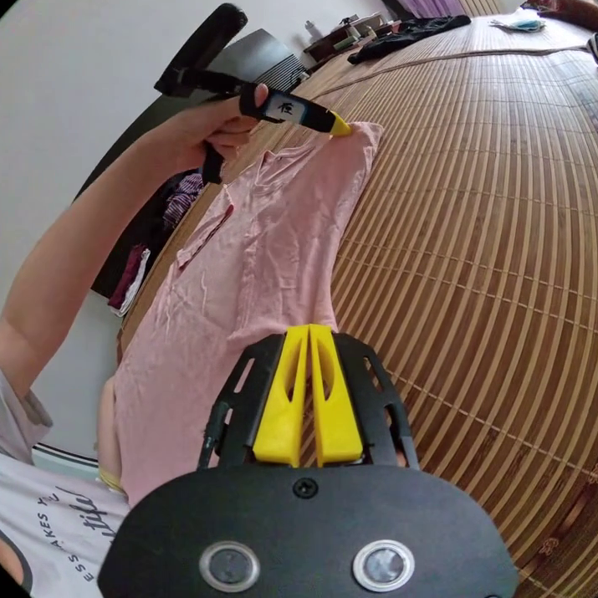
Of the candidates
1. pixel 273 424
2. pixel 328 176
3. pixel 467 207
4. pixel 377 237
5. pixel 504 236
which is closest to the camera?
pixel 273 424

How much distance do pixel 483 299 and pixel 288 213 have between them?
296mm

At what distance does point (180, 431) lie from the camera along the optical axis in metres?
0.310

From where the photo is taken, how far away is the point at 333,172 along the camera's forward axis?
1.047ft

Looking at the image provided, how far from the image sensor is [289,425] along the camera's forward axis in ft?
0.218

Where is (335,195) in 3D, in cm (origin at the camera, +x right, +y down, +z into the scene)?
(4.9, -14.0, 29.8)

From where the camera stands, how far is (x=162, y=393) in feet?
1.300

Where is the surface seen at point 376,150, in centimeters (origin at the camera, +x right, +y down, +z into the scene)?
(11.3, -21.9, 29.5)

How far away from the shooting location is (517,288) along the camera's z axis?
12.6 cm

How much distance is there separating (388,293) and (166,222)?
1.233 metres

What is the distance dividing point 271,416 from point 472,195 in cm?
24.7

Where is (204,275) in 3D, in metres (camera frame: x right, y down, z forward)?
(-0.205, -0.051, 0.487)

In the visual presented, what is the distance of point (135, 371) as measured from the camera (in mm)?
555

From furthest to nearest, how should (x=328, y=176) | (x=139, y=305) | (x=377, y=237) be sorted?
(x=139, y=305), (x=328, y=176), (x=377, y=237)

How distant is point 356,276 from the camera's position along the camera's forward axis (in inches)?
9.01

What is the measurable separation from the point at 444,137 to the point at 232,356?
1.322 feet

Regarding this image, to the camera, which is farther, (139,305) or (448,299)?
(139,305)

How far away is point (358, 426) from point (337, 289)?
0.595 ft

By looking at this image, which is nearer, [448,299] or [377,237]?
[448,299]

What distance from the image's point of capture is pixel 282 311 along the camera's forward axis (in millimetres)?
272

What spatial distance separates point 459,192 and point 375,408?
0.228 meters

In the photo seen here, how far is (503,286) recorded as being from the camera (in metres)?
0.134
